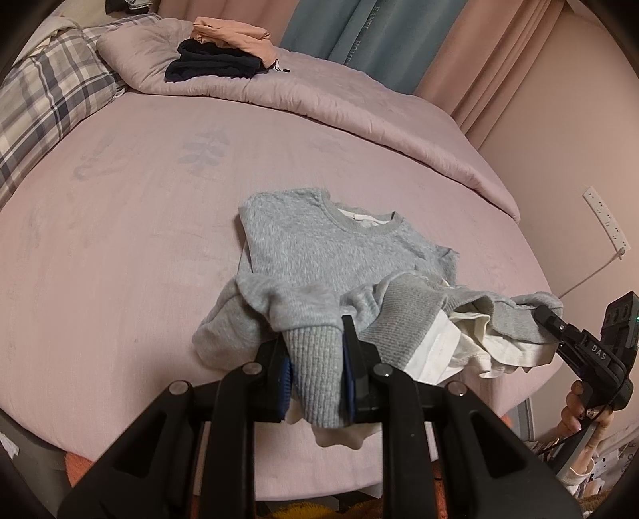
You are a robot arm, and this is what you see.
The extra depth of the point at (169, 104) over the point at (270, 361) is 13.8 inches.
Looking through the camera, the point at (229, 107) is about 19.9 inches away.
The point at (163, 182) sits 11.8 inches from the camera.
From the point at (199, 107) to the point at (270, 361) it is 24.6 inches.
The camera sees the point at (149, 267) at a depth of 8.9 inches.
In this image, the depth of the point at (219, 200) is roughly 12.6 inches.
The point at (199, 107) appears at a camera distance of 18.2 inches.
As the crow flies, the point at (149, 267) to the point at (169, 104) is 19.2 inches.
